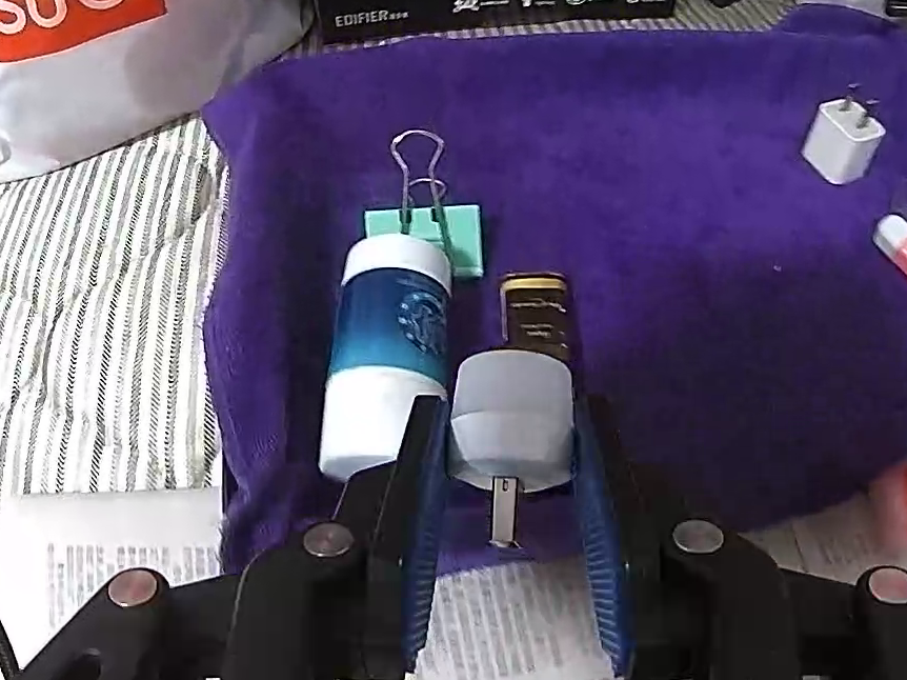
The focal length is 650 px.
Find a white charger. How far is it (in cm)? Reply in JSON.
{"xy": [843, 142], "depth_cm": 26.2}
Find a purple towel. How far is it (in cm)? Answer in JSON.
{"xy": [657, 195], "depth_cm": 26.6}
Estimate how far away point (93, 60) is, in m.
0.228
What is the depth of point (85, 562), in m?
0.161
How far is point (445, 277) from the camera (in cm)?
20.7
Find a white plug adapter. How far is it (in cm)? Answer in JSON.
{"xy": [511, 428], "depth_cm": 10.7}
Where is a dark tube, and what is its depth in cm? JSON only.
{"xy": [538, 316], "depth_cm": 21.7}
